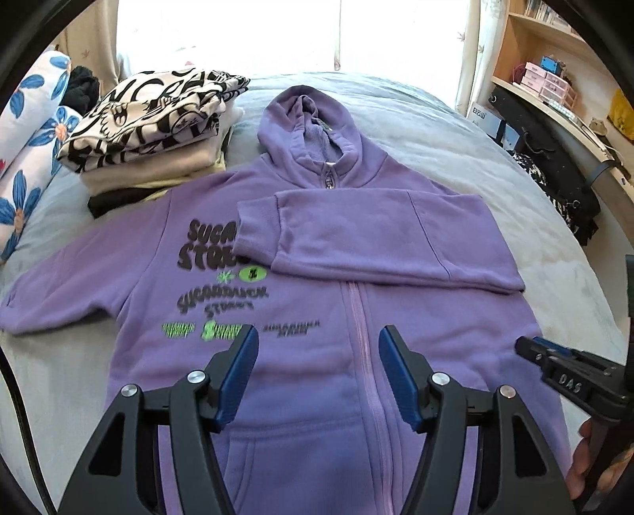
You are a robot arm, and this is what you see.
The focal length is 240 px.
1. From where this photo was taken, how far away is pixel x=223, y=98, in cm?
Roughly 31.1 centimetres.
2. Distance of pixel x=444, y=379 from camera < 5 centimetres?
No
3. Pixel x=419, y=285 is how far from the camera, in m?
I'd estimate 0.245 metres.
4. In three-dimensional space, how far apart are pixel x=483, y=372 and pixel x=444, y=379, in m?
I get 0.173 metres.
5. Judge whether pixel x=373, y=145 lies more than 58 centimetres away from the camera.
No
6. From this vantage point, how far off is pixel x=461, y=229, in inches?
It's about 12.0 inches away.
